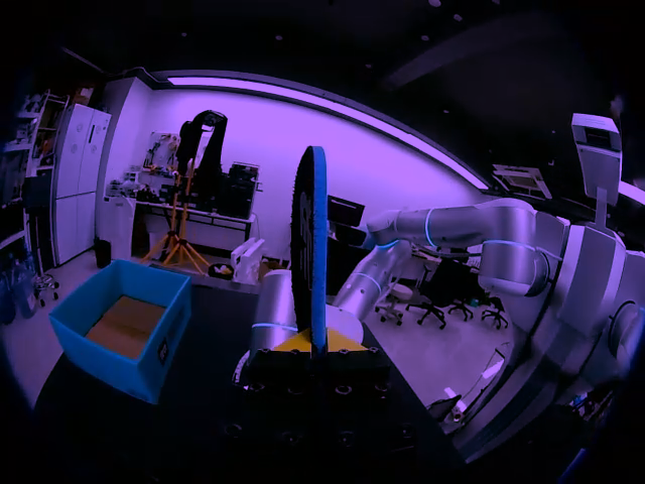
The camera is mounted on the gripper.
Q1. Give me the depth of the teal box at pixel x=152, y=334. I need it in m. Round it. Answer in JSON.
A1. {"estimate_m": 0.3}

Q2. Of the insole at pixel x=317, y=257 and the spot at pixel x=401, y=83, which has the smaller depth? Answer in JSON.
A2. {"estimate": "insole at pixel x=317, y=257"}

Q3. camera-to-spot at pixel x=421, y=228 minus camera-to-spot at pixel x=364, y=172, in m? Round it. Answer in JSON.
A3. {"estimate_m": -2.7}

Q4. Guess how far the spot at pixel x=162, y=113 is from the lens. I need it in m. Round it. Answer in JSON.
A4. {"estimate_m": 2.1}

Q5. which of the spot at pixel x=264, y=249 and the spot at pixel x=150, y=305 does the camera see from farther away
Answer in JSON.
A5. {"estimate": "spot at pixel x=264, y=249"}

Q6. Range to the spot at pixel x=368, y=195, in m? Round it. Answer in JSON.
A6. {"estimate_m": 3.3}

